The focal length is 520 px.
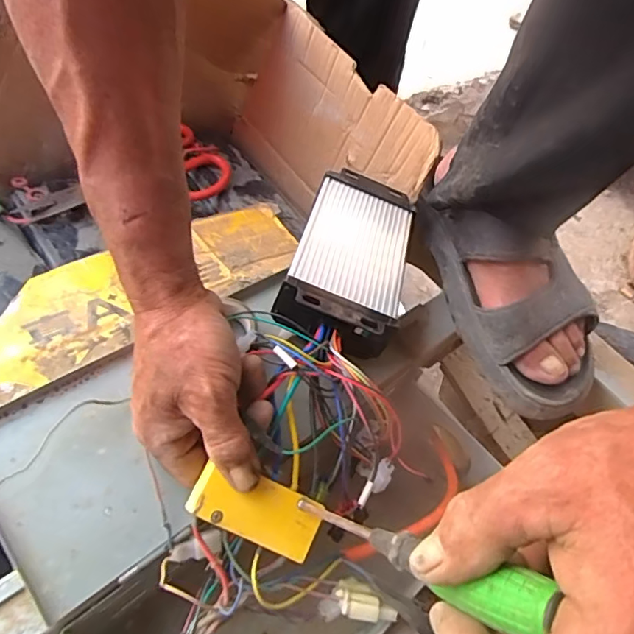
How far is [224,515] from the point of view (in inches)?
12.07

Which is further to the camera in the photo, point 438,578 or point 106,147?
point 106,147

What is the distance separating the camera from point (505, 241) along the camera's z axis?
436 mm

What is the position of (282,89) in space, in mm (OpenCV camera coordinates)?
(-37, -247, 563)

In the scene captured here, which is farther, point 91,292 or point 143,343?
point 91,292

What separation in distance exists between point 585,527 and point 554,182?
227 millimetres

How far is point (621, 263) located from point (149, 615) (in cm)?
105.7

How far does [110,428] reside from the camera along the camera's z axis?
1.137ft

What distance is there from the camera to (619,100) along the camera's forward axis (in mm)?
256

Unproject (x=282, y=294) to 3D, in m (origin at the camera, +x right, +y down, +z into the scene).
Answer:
(-0.025, -0.016, 0.377)

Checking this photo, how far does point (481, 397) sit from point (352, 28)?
1.513ft

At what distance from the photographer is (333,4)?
0.600 m

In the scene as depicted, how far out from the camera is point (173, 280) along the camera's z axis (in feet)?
0.992

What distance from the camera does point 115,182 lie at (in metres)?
0.286

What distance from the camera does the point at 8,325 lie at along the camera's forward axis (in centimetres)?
37.1

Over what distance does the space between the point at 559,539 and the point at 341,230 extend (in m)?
0.319

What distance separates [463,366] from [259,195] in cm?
31.0

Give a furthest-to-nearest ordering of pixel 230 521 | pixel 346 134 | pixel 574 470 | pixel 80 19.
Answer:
pixel 346 134 > pixel 230 521 > pixel 80 19 > pixel 574 470

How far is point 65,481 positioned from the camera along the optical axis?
31.9 cm

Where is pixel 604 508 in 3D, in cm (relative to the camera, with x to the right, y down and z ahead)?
(9.0, 6.0, 16.2)

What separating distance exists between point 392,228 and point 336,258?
0.058m

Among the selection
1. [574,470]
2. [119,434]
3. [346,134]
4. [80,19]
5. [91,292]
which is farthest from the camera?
[346,134]
